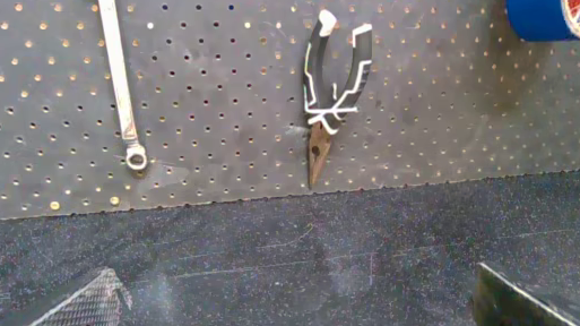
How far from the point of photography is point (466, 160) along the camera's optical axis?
1.329 ft

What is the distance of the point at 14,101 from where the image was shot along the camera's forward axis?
28.9cm

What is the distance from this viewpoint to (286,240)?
0.329 m

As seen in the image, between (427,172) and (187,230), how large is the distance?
0.851 ft

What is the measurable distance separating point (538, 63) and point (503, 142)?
86 millimetres

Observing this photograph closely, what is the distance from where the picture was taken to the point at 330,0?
30.3cm

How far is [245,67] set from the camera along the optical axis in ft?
1.031

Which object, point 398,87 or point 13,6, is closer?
point 13,6

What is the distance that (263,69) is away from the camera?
12.55 inches

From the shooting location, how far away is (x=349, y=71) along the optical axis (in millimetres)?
332

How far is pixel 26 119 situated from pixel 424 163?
14.92 inches

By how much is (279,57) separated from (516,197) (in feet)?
0.982

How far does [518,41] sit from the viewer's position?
1.160 feet

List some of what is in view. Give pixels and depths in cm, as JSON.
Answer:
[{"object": "hanging pliers", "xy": [330, 91], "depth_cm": 34.3}, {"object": "silver wrench", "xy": [118, 61], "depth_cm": 28.8}]

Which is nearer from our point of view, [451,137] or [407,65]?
[407,65]

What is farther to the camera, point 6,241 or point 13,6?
point 6,241

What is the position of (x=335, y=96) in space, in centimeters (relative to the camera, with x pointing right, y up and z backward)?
(4.2, 6.2, -34.3)

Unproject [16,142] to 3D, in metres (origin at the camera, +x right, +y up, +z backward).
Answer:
(-0.231, 0.018, -0.304)
